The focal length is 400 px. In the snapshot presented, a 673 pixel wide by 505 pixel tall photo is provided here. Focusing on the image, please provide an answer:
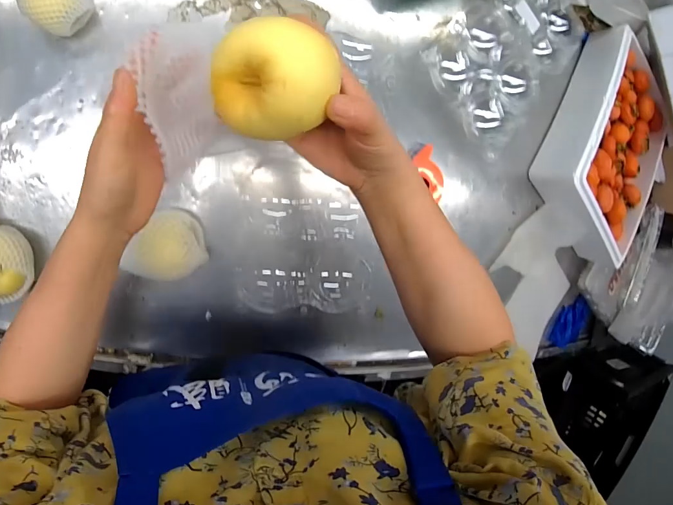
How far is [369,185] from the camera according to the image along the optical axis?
310 millimetres

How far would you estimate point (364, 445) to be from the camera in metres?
0.249

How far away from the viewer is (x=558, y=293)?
747 millimetres

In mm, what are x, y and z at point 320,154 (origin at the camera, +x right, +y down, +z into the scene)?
(-11, -74, 298)

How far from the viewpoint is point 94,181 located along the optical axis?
212 millimetres

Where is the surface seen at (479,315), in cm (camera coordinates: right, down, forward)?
(12.7, 5.6, 33.1)

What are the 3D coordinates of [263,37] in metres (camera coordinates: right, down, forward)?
(-0.035, -0.115, 0.189)

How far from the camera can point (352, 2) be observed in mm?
491

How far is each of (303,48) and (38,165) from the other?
0.422 meters

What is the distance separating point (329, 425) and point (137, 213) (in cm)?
20.2

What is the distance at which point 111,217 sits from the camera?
23.2cm

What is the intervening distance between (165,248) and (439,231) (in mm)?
292

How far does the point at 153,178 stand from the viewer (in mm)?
258

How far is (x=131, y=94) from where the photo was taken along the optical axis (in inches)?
7.57

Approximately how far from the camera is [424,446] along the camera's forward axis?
25.0 centimetres

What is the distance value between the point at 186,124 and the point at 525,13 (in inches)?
26.44
